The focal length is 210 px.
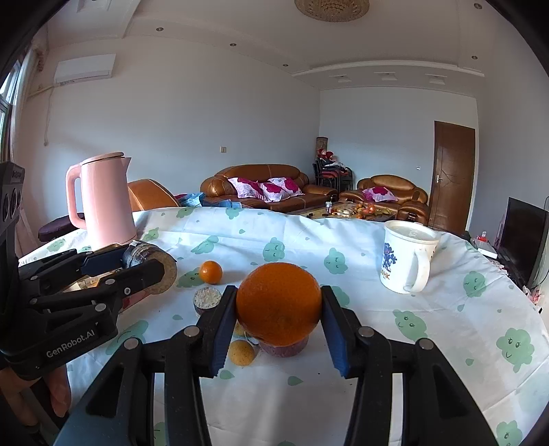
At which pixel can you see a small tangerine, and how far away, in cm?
(210,272), 29.8 cm

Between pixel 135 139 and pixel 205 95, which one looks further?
pixel 205 95

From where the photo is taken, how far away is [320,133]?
4.366 m

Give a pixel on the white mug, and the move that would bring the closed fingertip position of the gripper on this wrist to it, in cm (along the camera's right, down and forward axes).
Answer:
(407, 261), offset (18.8, 0.0, 13.3)

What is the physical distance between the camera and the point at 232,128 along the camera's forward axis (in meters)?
2.842

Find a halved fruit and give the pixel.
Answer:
(207, 299)

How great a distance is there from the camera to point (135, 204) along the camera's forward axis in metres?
1.214

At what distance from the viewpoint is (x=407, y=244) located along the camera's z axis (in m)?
0.256

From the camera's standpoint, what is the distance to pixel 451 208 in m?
2.942

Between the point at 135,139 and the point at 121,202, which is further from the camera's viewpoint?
the point at 135,139

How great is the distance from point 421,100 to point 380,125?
42.91 inches

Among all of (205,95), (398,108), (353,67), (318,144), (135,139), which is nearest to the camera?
(135,139)

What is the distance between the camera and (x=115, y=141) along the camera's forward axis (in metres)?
1.695

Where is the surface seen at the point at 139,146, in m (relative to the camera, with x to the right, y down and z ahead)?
(-1.630, -1.066, 1.952)

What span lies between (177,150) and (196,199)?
141.3cm

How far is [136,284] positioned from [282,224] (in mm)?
349

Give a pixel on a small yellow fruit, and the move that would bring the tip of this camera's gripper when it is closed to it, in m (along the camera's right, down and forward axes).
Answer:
[241,352], offset (-0.034, 0.070, 0.041)

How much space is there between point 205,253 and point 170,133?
254.2cm

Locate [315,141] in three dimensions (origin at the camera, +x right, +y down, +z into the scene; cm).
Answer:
(85.5, -210.9, 432.6)

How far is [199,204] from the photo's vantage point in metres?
1.422

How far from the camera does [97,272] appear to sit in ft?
0.421
